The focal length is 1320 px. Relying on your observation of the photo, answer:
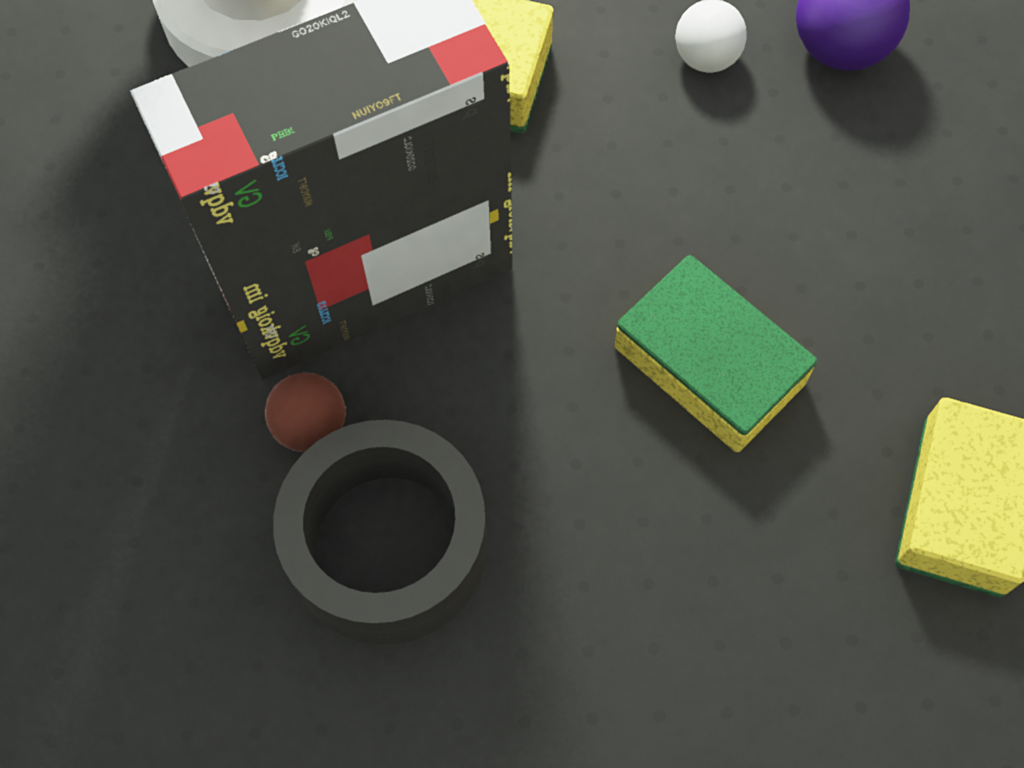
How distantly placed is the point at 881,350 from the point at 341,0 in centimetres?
38.2

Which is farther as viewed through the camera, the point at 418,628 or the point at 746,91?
the point at 746,91

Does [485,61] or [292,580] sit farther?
[292,580]

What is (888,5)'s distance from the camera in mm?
766

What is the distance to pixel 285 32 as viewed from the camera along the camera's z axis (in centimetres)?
59.6

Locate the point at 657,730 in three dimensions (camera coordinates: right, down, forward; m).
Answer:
(0.073, 0.174, 0.662)

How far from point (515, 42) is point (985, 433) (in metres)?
0.348

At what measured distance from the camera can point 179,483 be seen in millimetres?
716

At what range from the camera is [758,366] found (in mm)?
706

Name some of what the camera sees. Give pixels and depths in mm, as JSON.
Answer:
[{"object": "box", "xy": [343, 169], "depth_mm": 599}, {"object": "sponge", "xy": [714, 352], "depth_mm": 710}]

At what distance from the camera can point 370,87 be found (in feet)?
1.914

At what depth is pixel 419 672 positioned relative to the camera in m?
0.674

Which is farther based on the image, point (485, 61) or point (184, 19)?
point (184, 19)

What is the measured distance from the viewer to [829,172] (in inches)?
31.14

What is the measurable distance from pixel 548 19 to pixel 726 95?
4.71 inches

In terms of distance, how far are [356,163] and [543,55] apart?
0.241 metres

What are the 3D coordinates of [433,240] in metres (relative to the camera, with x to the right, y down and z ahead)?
(-0.041, -0.076, 0.694)

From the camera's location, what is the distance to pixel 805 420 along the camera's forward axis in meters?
0.728
